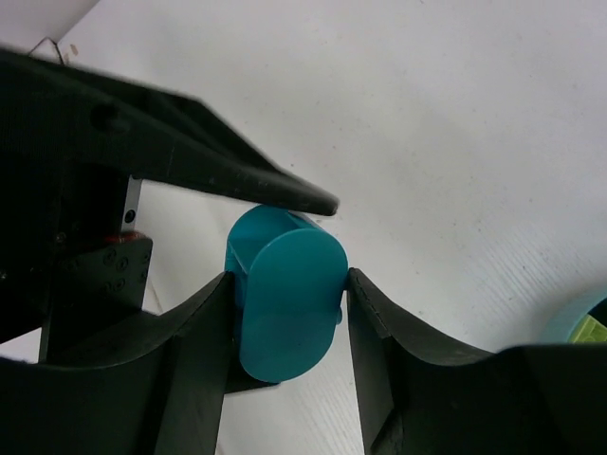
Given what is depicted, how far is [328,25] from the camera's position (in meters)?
0.420

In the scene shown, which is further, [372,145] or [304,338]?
[372,145]

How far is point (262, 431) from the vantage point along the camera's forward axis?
35.1cm

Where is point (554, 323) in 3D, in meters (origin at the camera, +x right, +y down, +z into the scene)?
(0.180, 0.068, 0.268)

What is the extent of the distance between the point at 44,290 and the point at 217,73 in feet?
1.315

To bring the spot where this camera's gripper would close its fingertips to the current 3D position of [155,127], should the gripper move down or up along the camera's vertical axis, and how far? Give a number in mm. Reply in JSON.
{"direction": "up", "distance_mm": 48}

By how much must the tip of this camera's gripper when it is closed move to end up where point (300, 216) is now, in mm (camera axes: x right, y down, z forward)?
(3, -24, -6)

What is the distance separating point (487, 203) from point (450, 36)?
0.174 meters

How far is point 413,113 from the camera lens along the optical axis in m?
0.363

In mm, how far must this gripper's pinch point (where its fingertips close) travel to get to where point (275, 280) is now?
22

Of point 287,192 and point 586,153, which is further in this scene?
point 586,153

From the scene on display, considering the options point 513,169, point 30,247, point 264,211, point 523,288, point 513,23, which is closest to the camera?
point 30,247

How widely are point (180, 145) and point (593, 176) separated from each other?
32.9 centimetres

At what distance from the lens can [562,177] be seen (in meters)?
0.305

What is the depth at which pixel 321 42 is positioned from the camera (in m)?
0.419

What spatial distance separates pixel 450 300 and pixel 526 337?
62 mm

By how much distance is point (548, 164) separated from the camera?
31.1 cm

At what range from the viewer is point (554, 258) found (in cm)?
29.6

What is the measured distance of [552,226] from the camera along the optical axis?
0.987ft

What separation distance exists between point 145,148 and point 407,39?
36.0 cm

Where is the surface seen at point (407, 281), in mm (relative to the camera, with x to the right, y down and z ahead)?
(90, 45, 333)

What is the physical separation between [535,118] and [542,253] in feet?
0.387

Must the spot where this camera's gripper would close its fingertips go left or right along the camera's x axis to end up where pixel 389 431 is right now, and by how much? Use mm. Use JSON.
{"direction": "right", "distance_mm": 22}

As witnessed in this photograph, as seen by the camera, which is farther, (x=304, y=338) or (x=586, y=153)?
(x=586, y=153)

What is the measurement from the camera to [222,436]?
0.365 m

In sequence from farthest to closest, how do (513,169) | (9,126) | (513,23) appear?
1. (513,23)
2. (513,169)
3. (9,126)

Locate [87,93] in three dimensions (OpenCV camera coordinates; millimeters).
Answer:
(-54, -34, 93)
